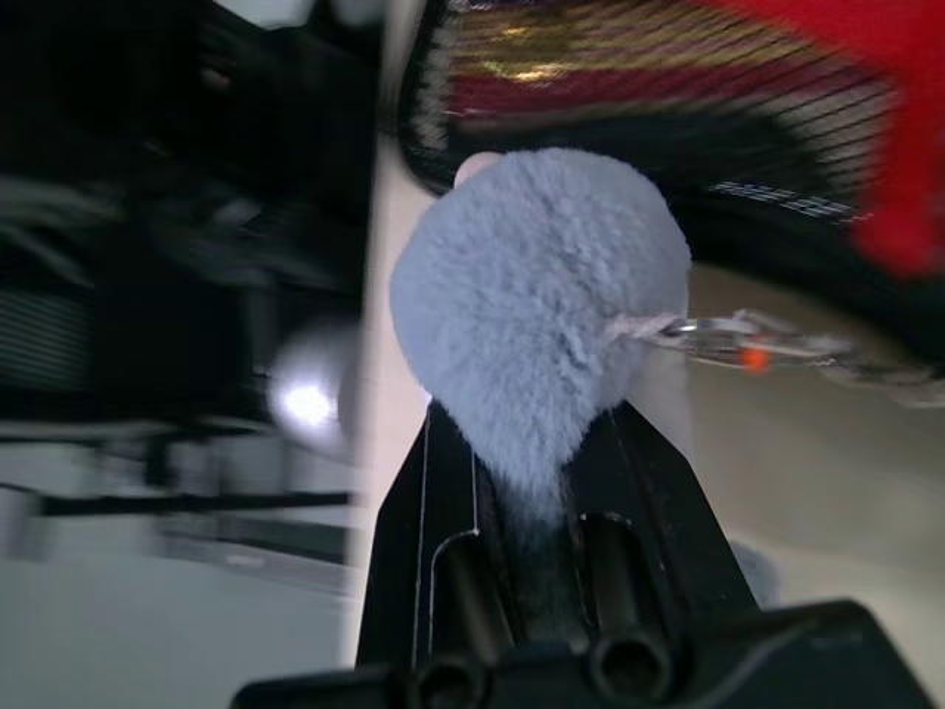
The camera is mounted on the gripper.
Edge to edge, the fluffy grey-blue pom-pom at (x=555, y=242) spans 3 cm.
